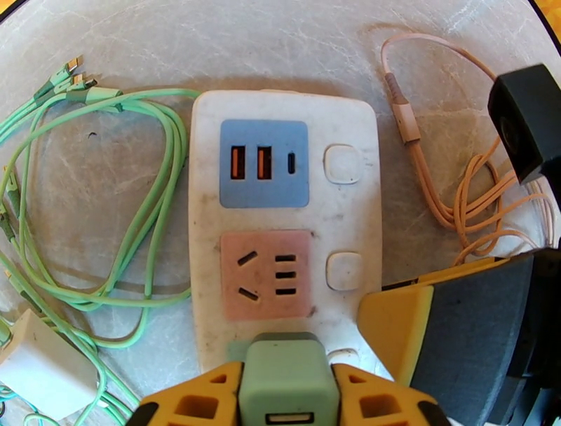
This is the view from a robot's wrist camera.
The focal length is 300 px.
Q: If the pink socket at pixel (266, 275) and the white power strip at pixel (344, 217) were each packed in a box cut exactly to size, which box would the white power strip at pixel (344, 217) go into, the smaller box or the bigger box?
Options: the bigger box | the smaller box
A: the bigger box
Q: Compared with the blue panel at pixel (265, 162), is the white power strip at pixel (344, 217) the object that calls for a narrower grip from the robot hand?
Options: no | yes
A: no
